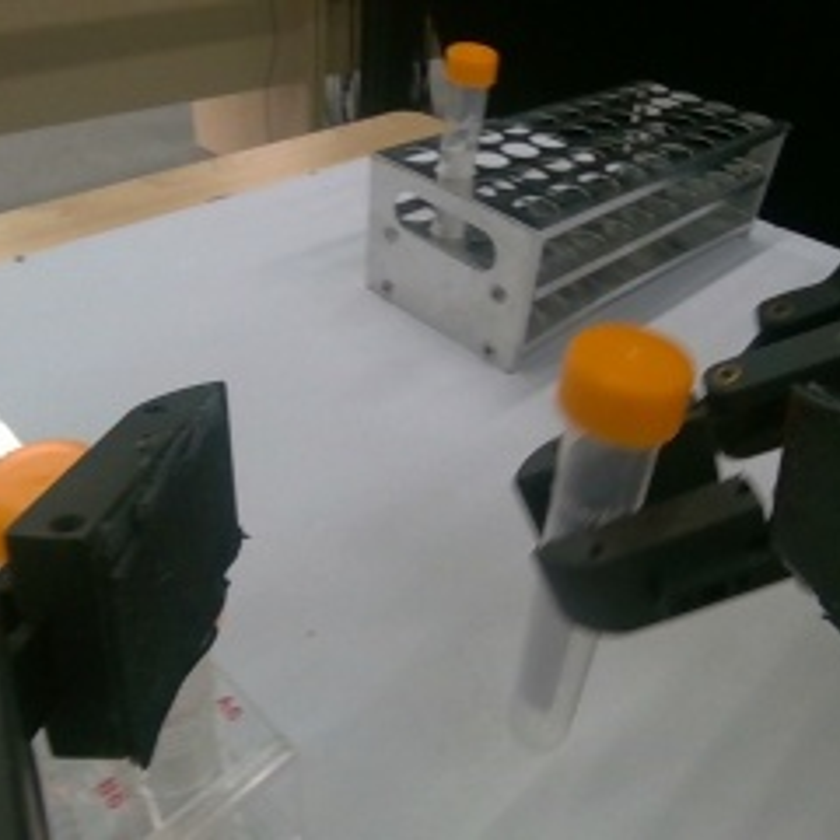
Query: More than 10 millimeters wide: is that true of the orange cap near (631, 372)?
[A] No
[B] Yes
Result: [B] Yes
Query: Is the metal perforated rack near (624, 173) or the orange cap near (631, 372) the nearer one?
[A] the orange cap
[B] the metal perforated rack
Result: [A] the orange cap
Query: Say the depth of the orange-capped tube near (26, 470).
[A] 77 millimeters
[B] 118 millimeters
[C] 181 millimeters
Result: [B] 118 millimeters
